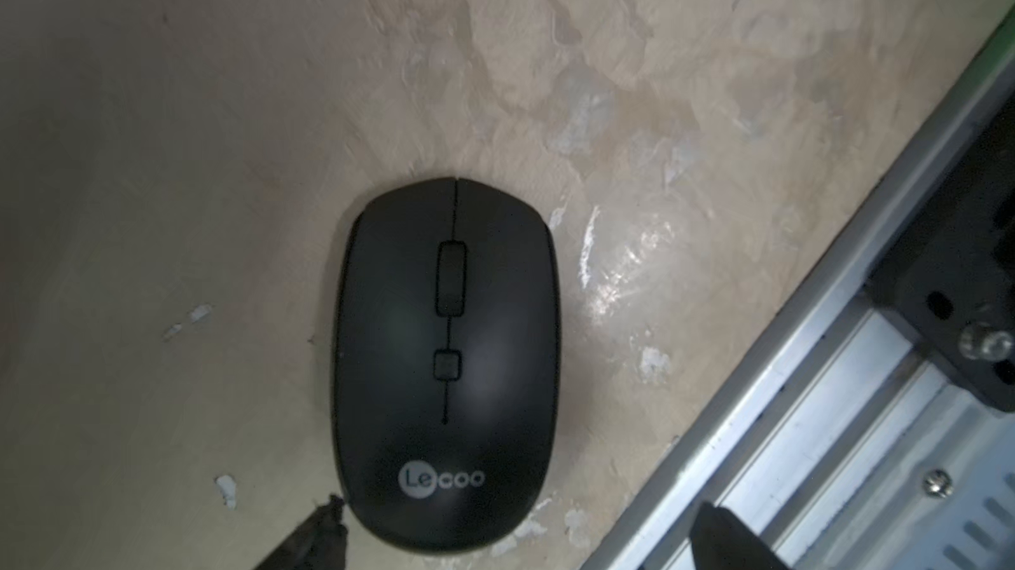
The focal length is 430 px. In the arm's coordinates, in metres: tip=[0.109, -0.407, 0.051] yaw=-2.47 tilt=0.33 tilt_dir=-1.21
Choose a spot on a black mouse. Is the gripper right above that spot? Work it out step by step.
Black mouse: at (448, 311)
Spot straight below the gripper: (526, 495)
Offset right in the picture ≈ -0.018 m
Offset up in the picture ≈ 0.044 m
Picture right, in the arm's axes = (cos(yaw), sin(yaw)) = (cos(-2.47), sin(-2.47)) = (-0.783, -0.622)
Picture up, in the arm's axes = (-sin(yaw), cos(yaw)) = (0.622, -0.783)
Move = offset right × picture right + offset up × picture up = -0.018 × (-0.783, -0.622) + 0.044 × (0.622, -0.783) = (0.041, -0.023) m
New position = tip + move = (0.109, -0.407) + (0.041, -0.023) = (0.150, -0.430) m
Length of the move = √(0.041² + (-0.023)²) = 0.047 m
Lined up (within 0.02 m)? 0.047 ≥ 0.02, so no
